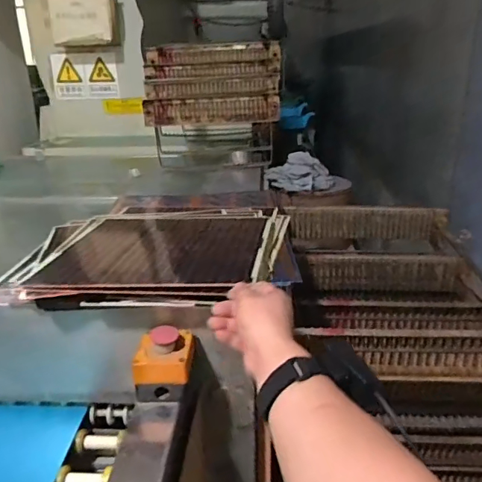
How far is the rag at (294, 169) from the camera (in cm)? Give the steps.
Endpoints: (264, 178), (333, 178)
Real size ~ 20.5 cm
Apparent size = 333 - 264 = 69 px
Focal length ~ 460 px
Depth = focal length * real size / apparent size = 460 * 20.5 / 69 = 136.7 cm
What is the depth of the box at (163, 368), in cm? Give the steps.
Endpoints: (164, 325), (164, 402)
Real size ~ 10.4 cm
Apparent size = 402 - 325 = 77 px
Depth = focal length * real size / apparent size = 460 * 10.4 / 77 = 62.1 cm
